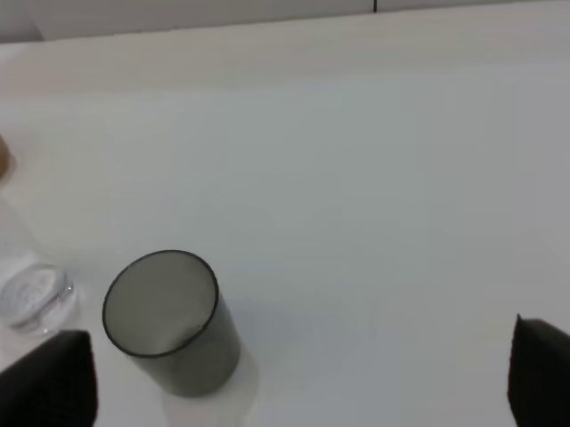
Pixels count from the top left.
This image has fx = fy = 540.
So how far away from us is the point at (135,402) in this picture in cm?
37.7
What's the distance to the point at (492,342) from the camera position in cm?
37.9
Range to the point at (124,388) in cm?
38.3
Please tell me the depth of the point at (478,308) as seen from the camera. (Unit: cm)
39.4
Camera distance of the point at (49,277) in cm?
42.2
Distance from the point at (492,342) to the point at (49,277) in cm?
33.1
At what distance from the camera does the point at (116,371) appear in cm?
39.1
